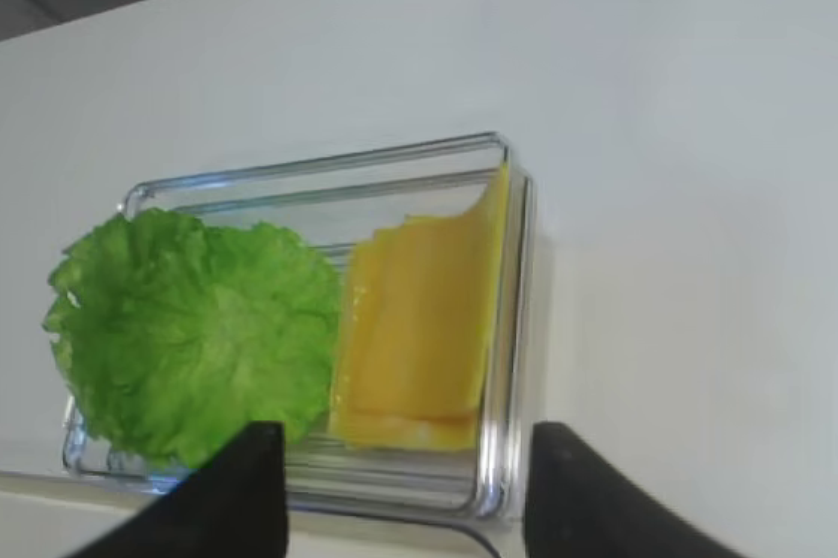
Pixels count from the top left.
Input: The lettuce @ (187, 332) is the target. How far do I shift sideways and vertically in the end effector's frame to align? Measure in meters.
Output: The alignment correction needed for the lettuce @ (187, 332) in the gripper frame is 0.101 meters to the left and 0.061 meters down.
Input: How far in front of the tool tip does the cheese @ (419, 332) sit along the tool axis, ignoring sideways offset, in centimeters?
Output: I'd say 16.0 centimeters.
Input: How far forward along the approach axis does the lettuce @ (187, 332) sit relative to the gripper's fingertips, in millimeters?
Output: I'd say 213 millimeters.
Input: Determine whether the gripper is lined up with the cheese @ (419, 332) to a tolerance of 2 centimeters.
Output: No.
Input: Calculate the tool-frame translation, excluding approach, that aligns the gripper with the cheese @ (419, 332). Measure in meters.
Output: In gripper coordinates, pointing the fingers straight at the cheese @ (419, 332) calls for a shift of 0.006 meters to the right and 0.040 meters down.
